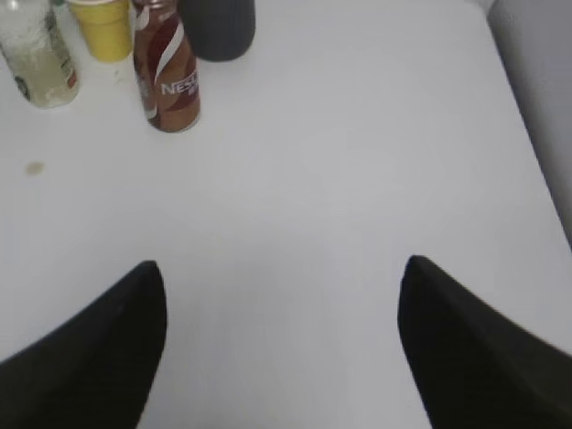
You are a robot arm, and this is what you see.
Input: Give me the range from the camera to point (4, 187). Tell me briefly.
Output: Point (4, 187) is at a depth of 15.9 inches.
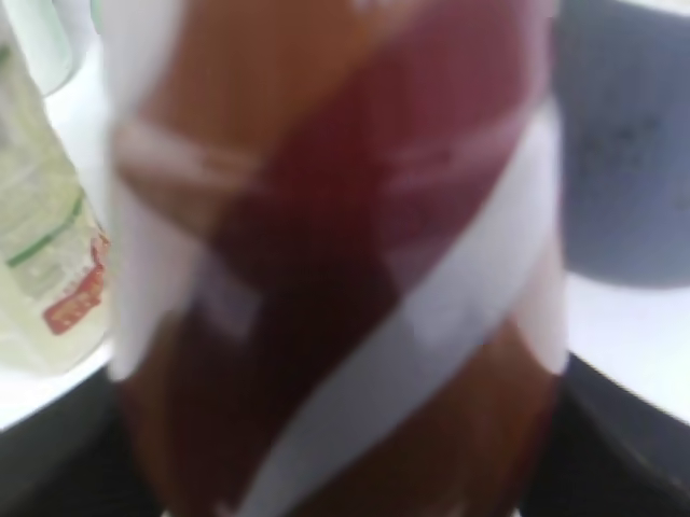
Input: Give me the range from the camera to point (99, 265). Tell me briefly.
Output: Point (99, 265) is at a depth of 5.4 inches.
